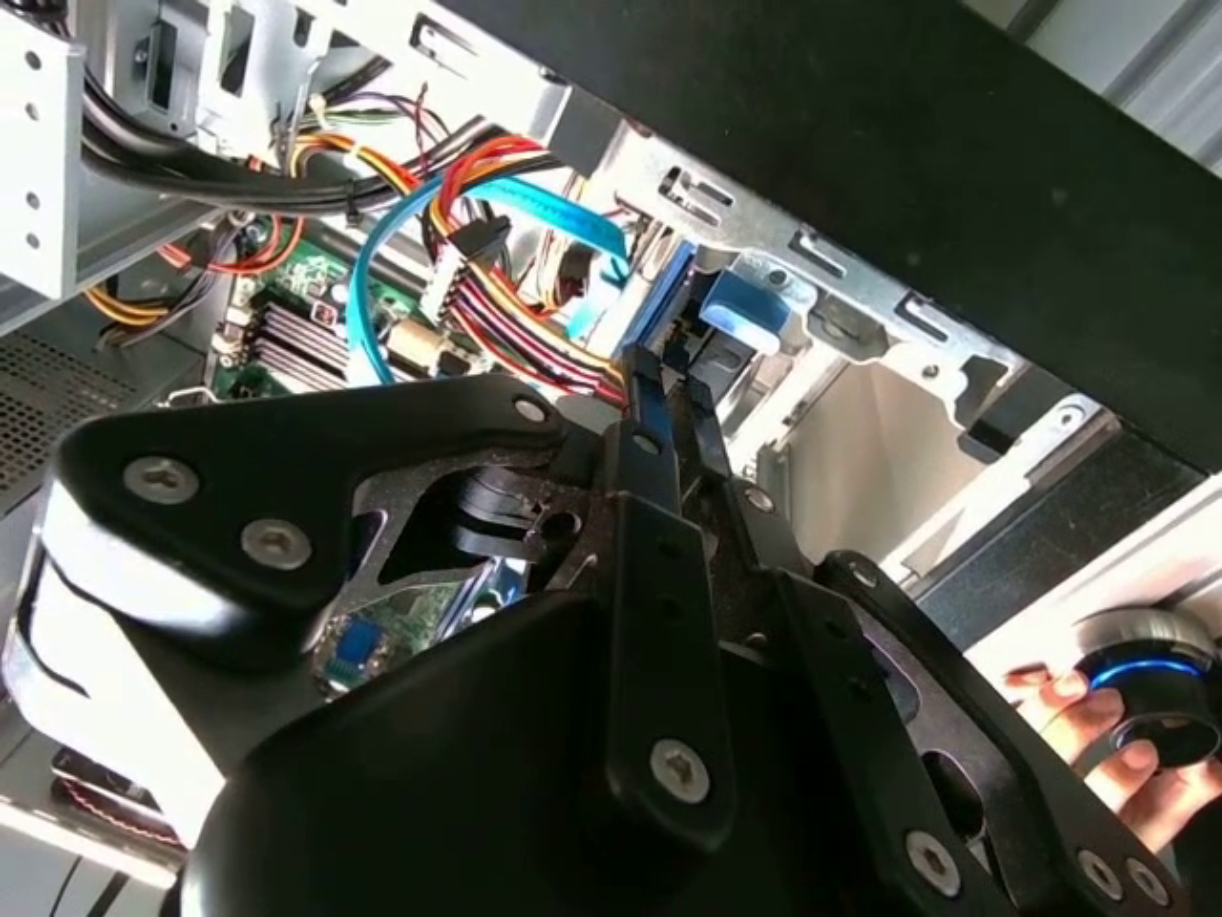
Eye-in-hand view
What does the blue carrier at <739, 310> measure across? Give it in millimetres. Number only. 10
Give me a length estimate for the blue carrier at <739, 310>. Give it in millimetres. Number only. 16
Depth to the blue carrier at <739, 310>, please. Give it in millimetres. Number only. 146
